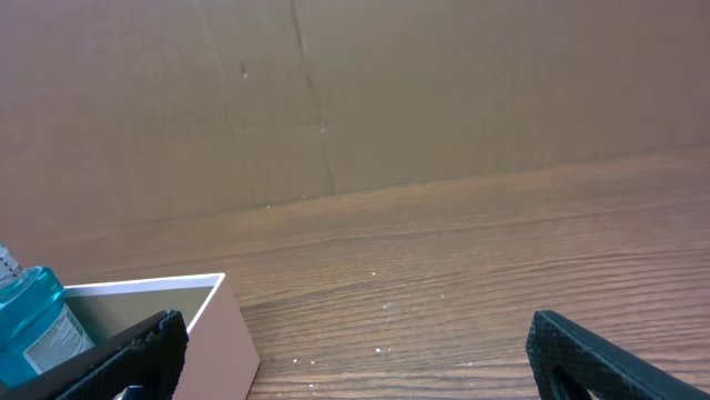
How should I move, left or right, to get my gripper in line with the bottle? left
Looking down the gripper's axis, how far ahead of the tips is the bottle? about 12.9 centimetres
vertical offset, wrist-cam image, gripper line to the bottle down: 13.3 centimetres
